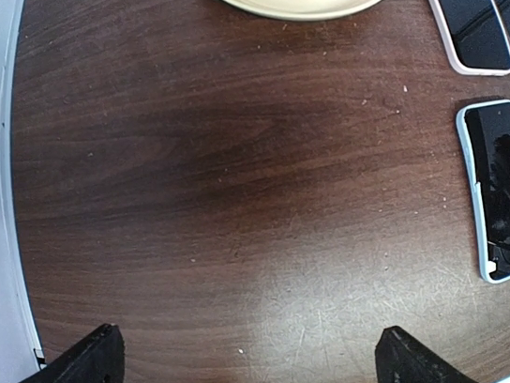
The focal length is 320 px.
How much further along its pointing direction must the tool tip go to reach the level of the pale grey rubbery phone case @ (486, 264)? approx. 9.8 cm
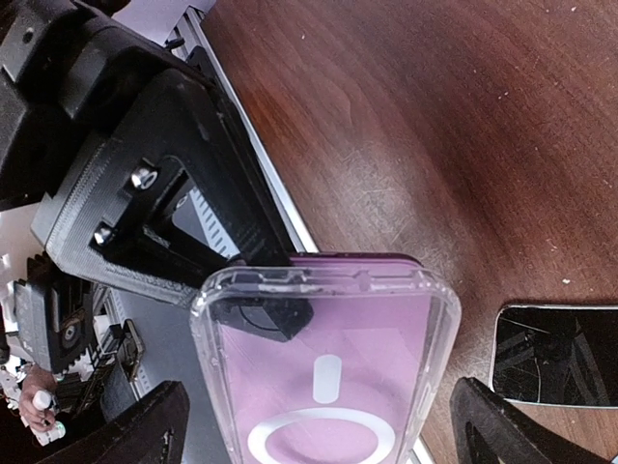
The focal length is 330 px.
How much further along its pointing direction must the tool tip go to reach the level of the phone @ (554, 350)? approx. 5.7 cm
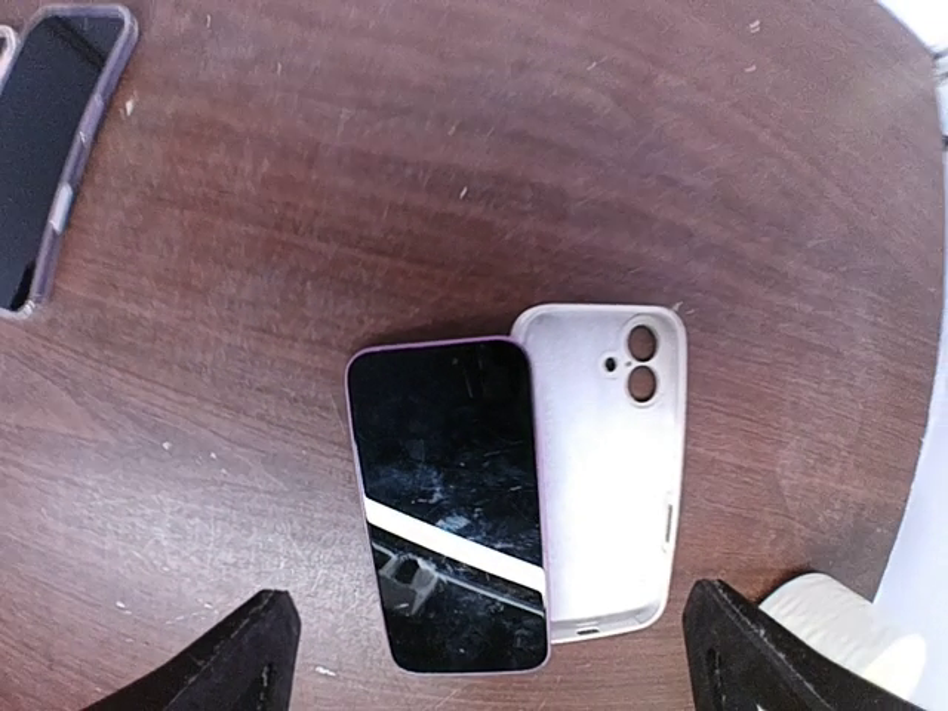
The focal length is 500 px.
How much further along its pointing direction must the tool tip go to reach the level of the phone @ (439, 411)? approx. 9.7 cm
